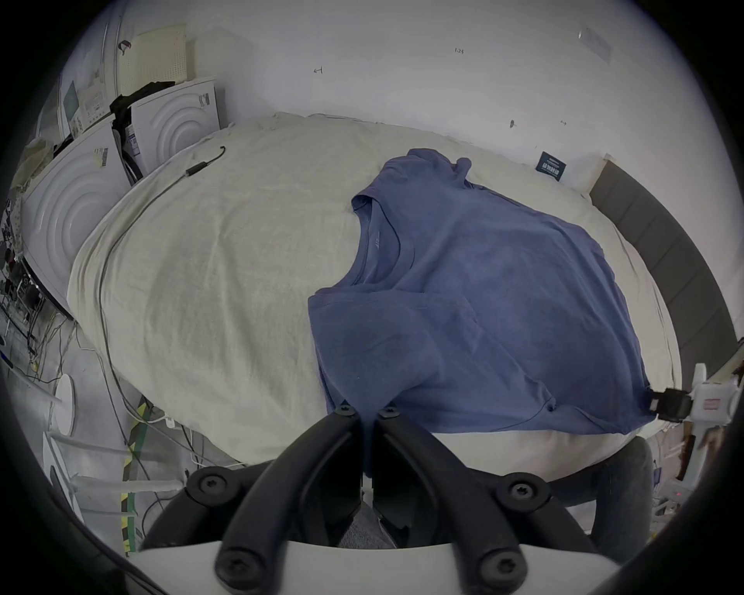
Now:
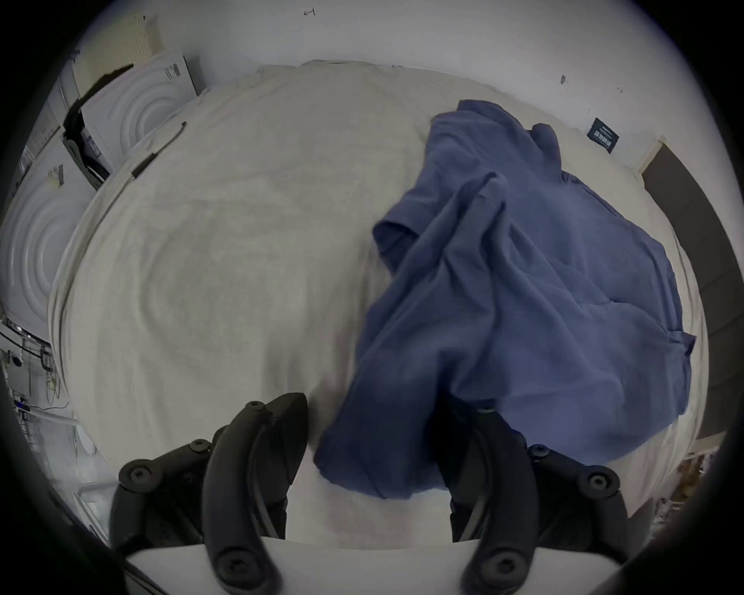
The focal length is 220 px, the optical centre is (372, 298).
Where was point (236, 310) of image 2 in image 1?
[288, 225]
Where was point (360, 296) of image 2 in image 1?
[344, 221]
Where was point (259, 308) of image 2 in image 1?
[299, 224]
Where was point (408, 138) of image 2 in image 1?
[372, 171]
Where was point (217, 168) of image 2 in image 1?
[267, 177]
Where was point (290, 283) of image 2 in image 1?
[314, 217]
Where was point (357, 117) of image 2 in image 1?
[346, 160]
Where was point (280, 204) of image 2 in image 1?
[308, 194]
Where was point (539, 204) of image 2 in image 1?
[440, 196]
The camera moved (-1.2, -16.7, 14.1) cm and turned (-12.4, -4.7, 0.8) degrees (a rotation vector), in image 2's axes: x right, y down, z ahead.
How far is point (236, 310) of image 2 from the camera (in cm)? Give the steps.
In image 1: (288, 225)
Lens distortion: too large to triangulate
Depth ≈ 12.1 cm
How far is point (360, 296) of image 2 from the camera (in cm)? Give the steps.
In image 1: (344, 221)
Lens distortion: small
Without the rotation = (344, 221) rotated by (12.4, 4.7, -0.8) degrees = (359, 163)
Shift in y = 163 - 296 = -133 px
Pixels from centre = 163 - 298 = -135 px
Depth = (focal length * move down - pixels from centre * move ahead) / shift = (220 * (-16.7) - (-135) * 14.1) / (-133) = (-3674 - (-1903.5)) / (-133) = -1770.5 / (-133) = 13.3 cm
